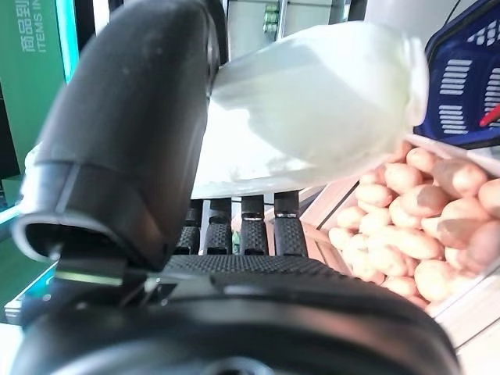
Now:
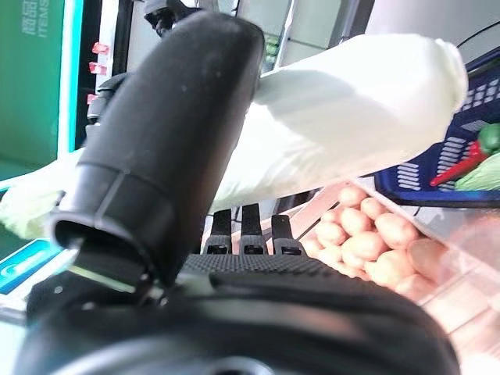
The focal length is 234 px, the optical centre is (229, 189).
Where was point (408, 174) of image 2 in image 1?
[452, 118]
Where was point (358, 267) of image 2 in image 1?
[413, 227]
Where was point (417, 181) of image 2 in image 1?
[463, 124]
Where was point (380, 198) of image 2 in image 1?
[431, 145]
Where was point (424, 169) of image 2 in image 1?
[467, 111]
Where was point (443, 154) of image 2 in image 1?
[488, 91]
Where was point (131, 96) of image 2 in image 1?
moved
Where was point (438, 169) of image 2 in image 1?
[486, 107]
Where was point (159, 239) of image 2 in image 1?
on the gripper
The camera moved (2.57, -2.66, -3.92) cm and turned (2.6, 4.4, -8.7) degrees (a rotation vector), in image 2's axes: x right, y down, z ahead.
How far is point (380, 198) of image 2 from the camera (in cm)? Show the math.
Same point in image 1: (431, 145)
Lens distortion: small
Corrected for the turn = (431, 145) rotated by (-2.6, -4.4, 8.7) degrees = (404, 186)
Parallax in x = 404 - 380 = 24 px
Pixels from centre = 404 - 229 = 175 px
Depth = (focal length · move right - pixels from centre · move ahead) / parallax = (234 · 2.57 - 175 · (-3.92)) / 24 = (601.38 - (-686)) / 24 = 1287.38 / 24 = 53.6 cm
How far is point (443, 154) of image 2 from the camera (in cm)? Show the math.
Same point in image 1: (488, 91)
Lens distortion: too large to triangulate
Depth by eye ≈ 68.9 cm
